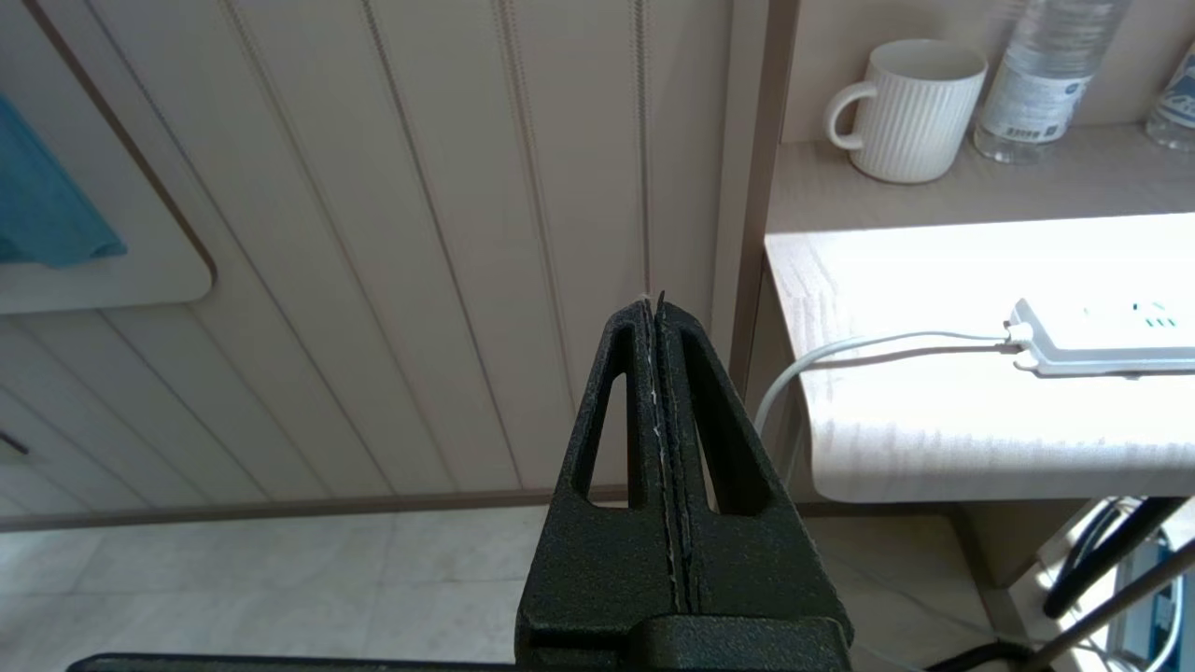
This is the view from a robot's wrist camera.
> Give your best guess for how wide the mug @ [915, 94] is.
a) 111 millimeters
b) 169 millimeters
a
